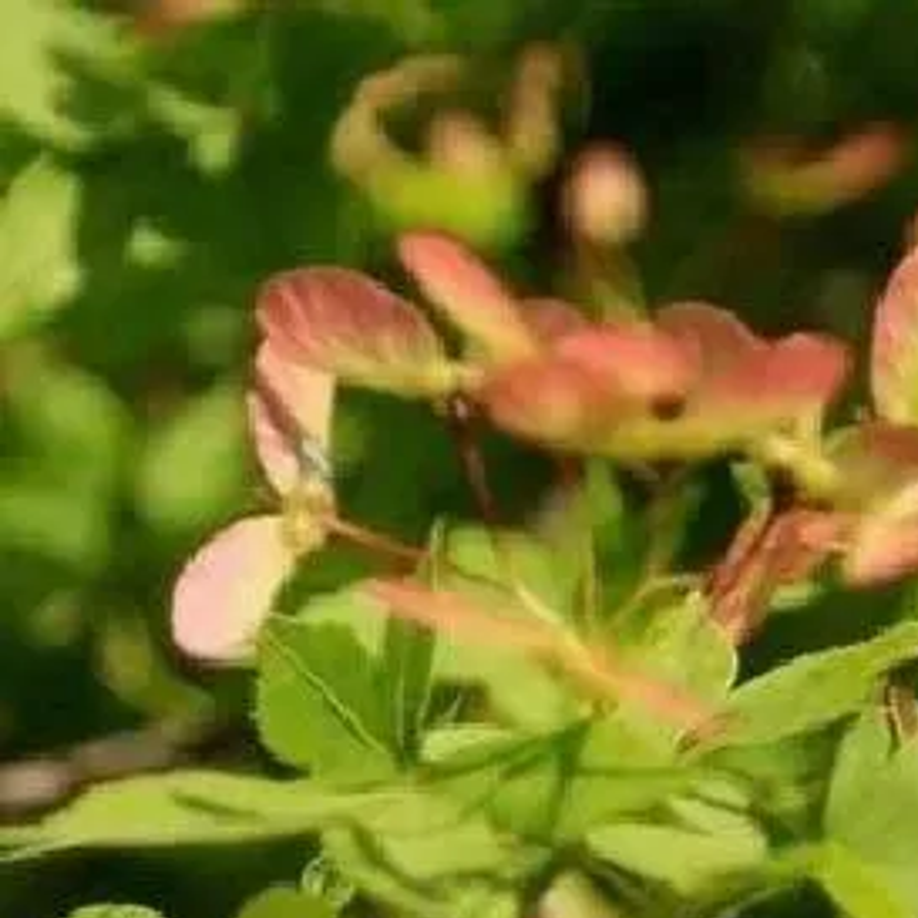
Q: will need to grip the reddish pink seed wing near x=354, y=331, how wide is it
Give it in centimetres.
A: 0.7cm
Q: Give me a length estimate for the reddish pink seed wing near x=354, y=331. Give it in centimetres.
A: 1.5cm
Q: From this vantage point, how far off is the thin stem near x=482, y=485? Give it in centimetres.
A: 38.2cm
